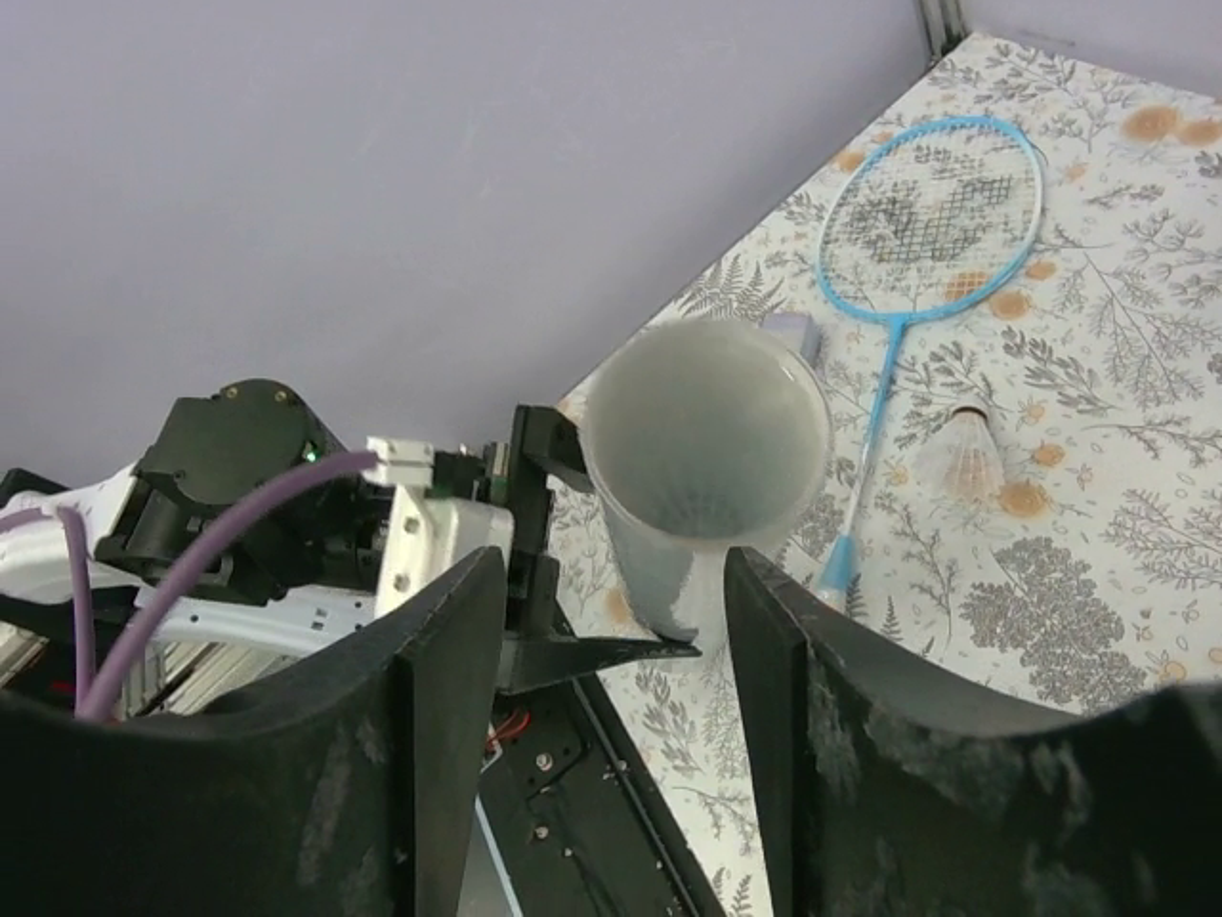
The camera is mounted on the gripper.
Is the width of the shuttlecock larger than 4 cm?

Yes.

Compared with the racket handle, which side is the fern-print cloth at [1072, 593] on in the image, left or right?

right

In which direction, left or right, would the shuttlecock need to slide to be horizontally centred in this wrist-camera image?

left

